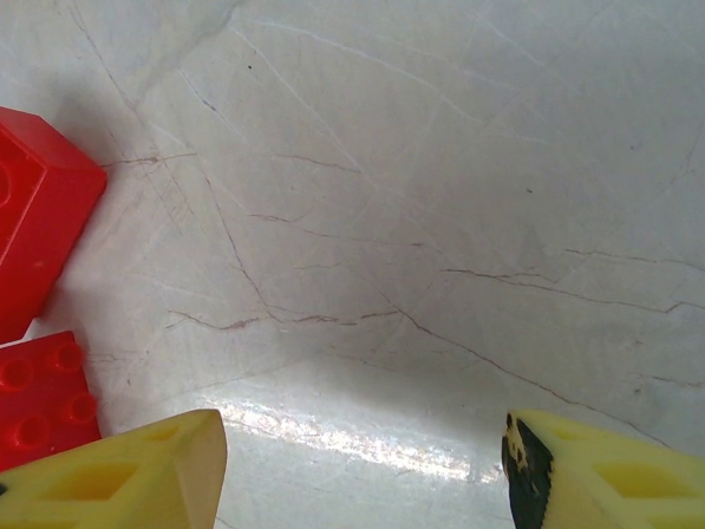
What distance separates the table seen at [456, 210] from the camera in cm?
11.1 cm

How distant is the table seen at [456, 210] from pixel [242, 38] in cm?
7.3 cm

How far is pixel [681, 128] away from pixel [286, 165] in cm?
9.1 cm

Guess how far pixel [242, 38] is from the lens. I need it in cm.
12.3 cm

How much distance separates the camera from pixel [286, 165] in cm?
12.2 cm

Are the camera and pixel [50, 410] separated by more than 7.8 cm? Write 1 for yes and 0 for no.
1

